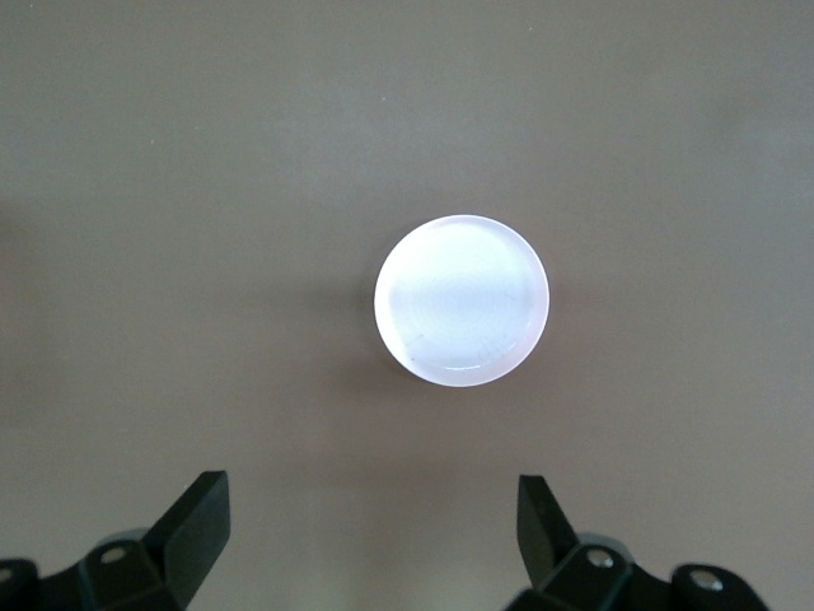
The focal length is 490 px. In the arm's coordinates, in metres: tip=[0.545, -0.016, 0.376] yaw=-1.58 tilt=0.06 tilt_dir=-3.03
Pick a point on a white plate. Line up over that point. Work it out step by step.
White plate: at (462, 287)
Where the gripper would land: (394, 303)
Offset right in the image ≈ 0.074 m
Offset up in the image ≈ 0.017 m
Image right, in the arm's axes = (cos(yaw), sin(yaw)) = (cos(-1.58), sin(-1.58)) = (-0.009, -1.000)
Image up, in the arm's axes = (-sin(yaw), cos(yaw)) = (1.000, -0.009)
Move = offset right × image right + offset up × image up = 0.074 × (-0.009, -1.000) + 0.017 × (1.000, -0.009) = (0.016, -0.074) m
Goal = tip + move = (0.545, -0.016) + (0.016, -0.074) = (0.561, -0.090) m
Distance to move = √(0.016² + (-0.074)²) = 0.076 m
Lined up already (within 0.02 m)? 0.076 ≥ 0.02, so no
